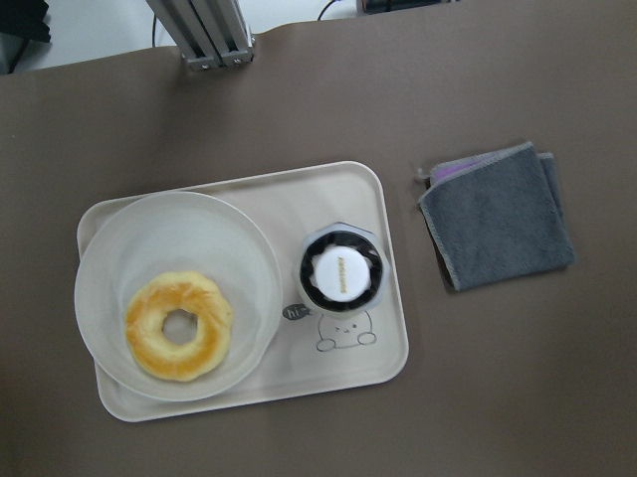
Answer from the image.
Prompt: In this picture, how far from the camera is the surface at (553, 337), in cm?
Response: About 45.5cm.

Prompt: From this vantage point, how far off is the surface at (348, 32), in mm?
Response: Looks like 472mm.

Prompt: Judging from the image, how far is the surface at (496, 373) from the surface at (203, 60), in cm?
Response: Just about 42.3cm.

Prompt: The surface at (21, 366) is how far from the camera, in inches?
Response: Roughly 18.4in.

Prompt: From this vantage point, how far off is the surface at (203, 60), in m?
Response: I'd say 0.453m.

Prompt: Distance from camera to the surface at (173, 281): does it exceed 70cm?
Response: No.

